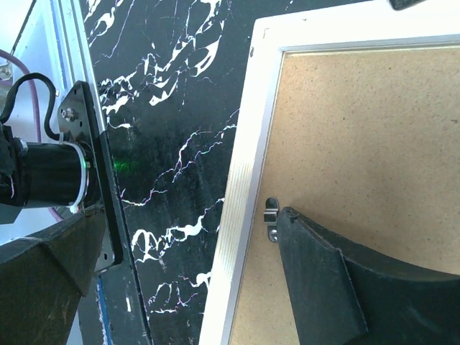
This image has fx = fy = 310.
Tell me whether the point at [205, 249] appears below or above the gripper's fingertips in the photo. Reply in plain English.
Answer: The point at [205, 249] appears below the gripper's fingertips in the photo.
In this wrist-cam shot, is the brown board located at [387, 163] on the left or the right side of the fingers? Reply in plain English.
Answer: The brown board? right.
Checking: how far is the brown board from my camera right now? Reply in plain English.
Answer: Somewhere near 122 millimeters.
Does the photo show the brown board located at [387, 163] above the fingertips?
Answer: Yes.
